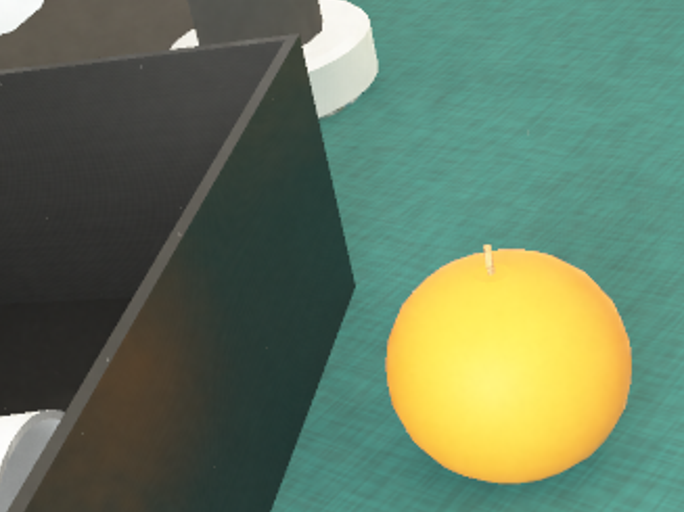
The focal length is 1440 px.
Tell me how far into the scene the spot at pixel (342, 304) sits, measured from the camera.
615 millimetres
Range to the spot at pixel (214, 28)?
789 millimetres
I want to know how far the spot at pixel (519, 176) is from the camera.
694 millimetres
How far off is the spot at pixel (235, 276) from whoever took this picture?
493 millimetres
